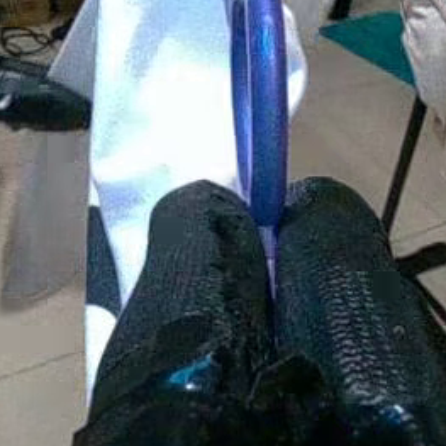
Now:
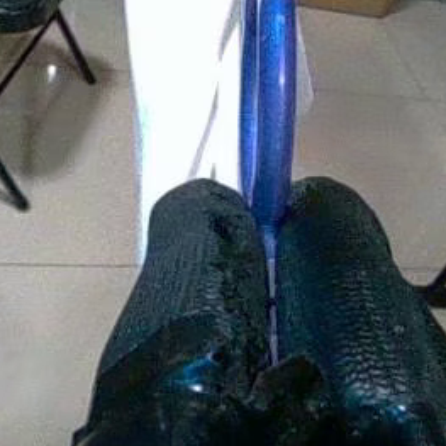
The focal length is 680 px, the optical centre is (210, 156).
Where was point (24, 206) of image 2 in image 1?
out of view
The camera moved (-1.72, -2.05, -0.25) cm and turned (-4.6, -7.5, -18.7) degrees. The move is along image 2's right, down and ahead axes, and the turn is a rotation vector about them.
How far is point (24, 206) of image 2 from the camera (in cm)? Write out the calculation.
Same point in image 1: out of view, so can't triangulate
Depth ≈ 120.0 cm
